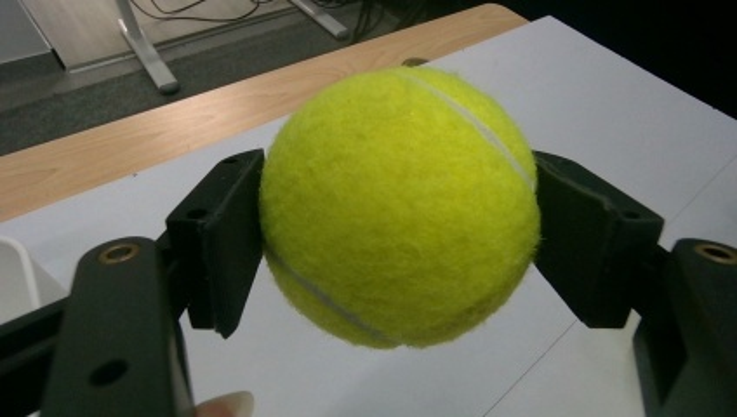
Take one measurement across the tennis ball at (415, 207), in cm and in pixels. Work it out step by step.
Real span: about 6.6 cm
Edges: (259, 207), (536, 207)
Span in the image = 536 - 259 = 277 px
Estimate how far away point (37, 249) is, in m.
0.267
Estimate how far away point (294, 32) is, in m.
1.855
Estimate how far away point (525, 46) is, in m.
0.518
